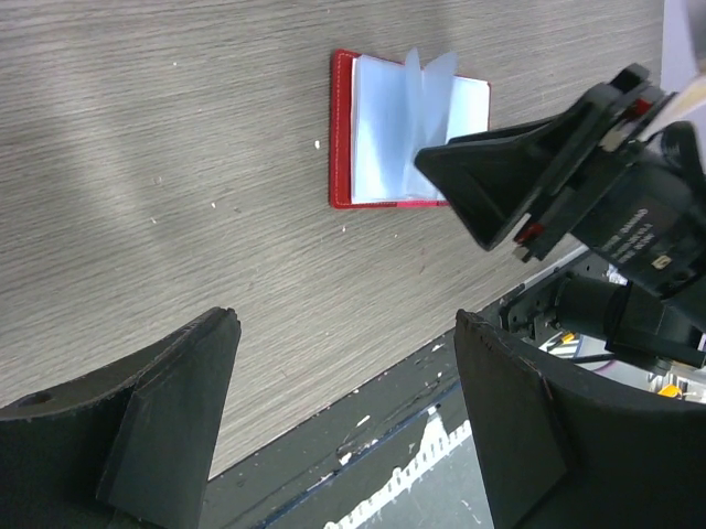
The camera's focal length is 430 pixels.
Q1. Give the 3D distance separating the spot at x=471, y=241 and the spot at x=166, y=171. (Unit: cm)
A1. They're about 26.3 cm apart.

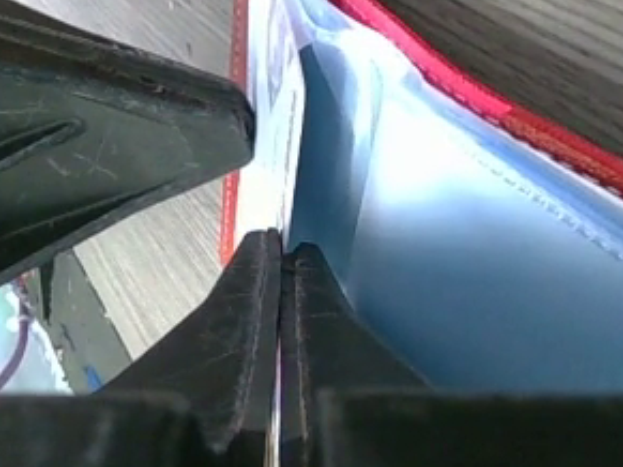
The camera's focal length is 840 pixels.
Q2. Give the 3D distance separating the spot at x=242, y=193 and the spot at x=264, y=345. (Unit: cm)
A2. They're about 10.2 cm apart.

